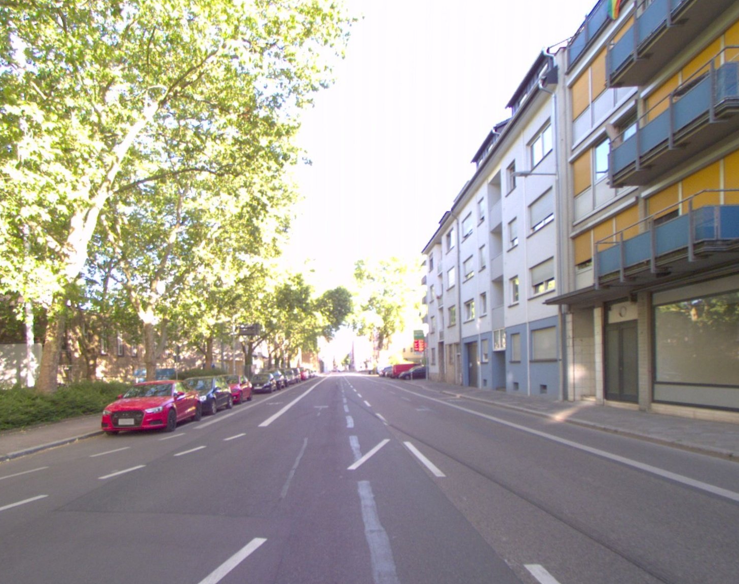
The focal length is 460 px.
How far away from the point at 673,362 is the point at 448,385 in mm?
22178

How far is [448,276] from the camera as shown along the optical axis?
37.6 meters

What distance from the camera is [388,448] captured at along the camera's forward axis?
910cm

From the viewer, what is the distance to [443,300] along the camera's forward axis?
130 ft

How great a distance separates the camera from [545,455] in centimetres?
858

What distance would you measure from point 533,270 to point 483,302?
24.2 feet

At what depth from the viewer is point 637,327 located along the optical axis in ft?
46.3

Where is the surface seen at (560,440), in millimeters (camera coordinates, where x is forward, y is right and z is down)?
(10269, 4237, 3359)

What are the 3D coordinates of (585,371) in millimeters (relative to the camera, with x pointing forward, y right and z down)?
(17316, 7813, 3040)

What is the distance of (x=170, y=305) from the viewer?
25.3 metres

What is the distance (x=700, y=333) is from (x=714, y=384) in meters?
1.44

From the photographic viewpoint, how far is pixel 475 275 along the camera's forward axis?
30.1m

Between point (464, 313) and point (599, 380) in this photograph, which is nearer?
point (599, 380)

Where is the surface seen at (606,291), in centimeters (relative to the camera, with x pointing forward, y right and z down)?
(1351, 646, 11)

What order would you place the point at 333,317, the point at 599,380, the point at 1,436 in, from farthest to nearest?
the point at 333,317, the point at 599,380, the point at 1,436

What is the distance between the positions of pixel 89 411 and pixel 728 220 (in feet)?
59.9

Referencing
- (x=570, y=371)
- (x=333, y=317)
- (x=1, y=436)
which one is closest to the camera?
(x=1, y=436)

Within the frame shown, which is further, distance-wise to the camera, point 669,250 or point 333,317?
point 333,317

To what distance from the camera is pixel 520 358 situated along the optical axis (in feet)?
74.2

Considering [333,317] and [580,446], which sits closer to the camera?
[580,446]

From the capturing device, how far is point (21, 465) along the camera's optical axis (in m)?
8.27

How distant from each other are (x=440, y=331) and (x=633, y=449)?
31362 millimetres

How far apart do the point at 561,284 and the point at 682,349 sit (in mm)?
5278
